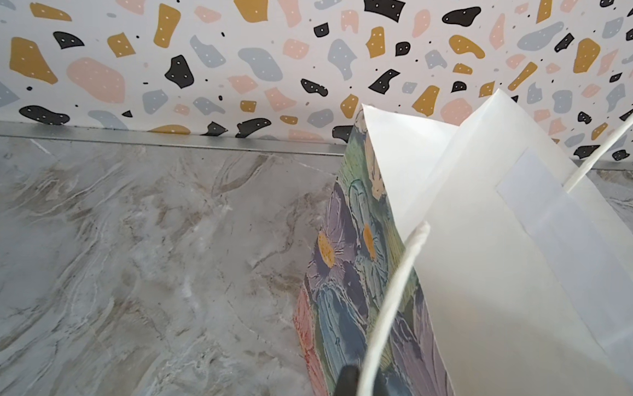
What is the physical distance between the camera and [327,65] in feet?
1.603

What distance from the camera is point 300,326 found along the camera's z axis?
36.9 cm

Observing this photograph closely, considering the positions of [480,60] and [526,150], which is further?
[480,60]

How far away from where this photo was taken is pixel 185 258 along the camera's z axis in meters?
0.417

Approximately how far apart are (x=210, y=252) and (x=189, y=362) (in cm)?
10.7

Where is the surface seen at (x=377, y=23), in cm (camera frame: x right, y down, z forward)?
(7.8, -20.6, 45.1)

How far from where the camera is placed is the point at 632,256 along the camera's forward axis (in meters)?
0.161

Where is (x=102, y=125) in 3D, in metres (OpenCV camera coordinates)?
(-0.279, -0.092, 0.519)

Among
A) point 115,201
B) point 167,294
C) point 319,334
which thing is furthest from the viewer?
point 115,201

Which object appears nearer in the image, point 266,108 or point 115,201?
point 115,201

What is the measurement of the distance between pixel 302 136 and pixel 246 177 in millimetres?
125

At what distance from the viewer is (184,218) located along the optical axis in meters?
0.446

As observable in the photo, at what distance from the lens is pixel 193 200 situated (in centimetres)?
46.1

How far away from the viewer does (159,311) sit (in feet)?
1.250

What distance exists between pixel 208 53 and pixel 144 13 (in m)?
0.074

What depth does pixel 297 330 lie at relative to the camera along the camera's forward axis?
38.4 centimetres

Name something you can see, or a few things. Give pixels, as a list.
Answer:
- cord handle [384,316]

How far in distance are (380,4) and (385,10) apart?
0.037 ft
